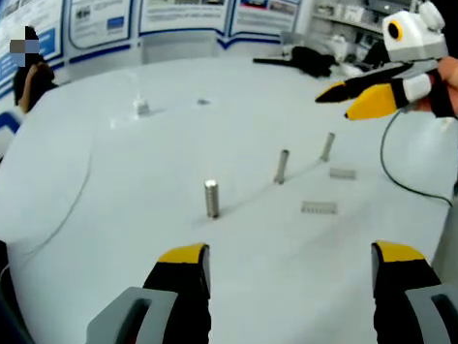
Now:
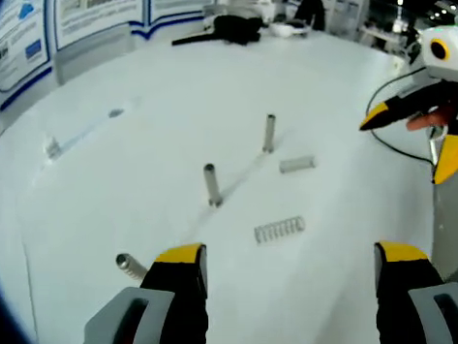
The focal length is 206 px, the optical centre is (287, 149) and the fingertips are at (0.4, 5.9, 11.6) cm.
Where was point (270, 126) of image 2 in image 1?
[329, 141]
